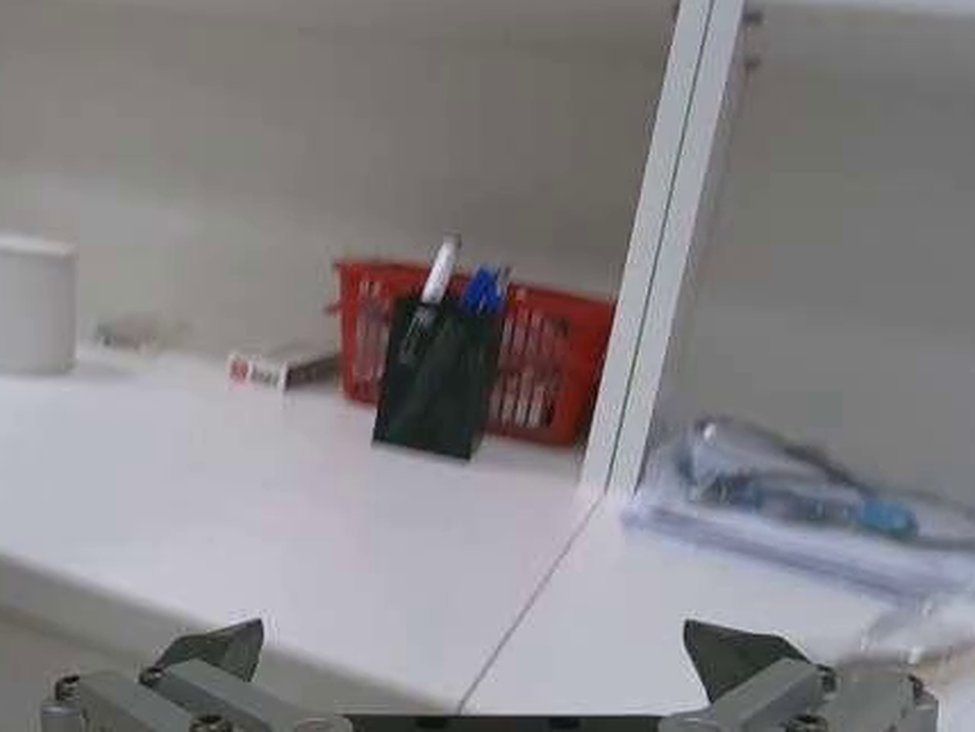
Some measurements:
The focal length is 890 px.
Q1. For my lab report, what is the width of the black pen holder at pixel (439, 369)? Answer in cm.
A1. 7.7

